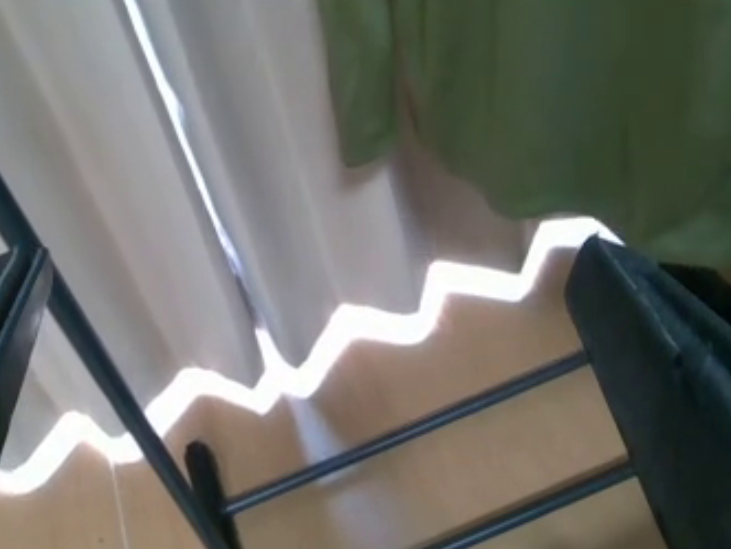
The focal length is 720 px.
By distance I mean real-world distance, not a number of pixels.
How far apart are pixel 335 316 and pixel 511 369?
10.13 inches

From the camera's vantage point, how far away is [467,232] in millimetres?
1045

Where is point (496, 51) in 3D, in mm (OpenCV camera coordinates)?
(97, -170, 578)

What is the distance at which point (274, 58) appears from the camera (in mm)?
766

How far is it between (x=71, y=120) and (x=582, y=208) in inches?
20.34

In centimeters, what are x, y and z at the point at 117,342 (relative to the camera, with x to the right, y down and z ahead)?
(-33.2, 9.1, 92.7)

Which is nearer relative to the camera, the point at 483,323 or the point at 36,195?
the point at 36,195

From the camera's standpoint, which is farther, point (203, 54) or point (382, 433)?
point (382, 433)

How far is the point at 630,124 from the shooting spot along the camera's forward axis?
580 mm

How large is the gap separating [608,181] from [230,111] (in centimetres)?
38.5

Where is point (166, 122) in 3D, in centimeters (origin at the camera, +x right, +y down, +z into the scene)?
(-21.3, -16.3, 75.1)

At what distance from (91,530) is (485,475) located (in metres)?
0.544

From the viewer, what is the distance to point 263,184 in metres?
0.852

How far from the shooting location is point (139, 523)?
0.956 m

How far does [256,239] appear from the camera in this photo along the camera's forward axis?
0.889 metres

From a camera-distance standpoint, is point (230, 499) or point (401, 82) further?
point (230, 499)

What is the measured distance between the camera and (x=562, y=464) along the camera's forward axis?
93.5 cm

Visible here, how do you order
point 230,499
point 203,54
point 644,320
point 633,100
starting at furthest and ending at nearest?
point 230,499 > point 203,54 > point 633,100 > point 644,320

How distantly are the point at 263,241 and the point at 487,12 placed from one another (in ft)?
1.413

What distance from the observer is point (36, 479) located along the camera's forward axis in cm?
101.0

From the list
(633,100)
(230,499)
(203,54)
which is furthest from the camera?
(230,499)

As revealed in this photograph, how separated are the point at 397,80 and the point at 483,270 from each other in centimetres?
47.4

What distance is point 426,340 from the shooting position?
42.95 inches
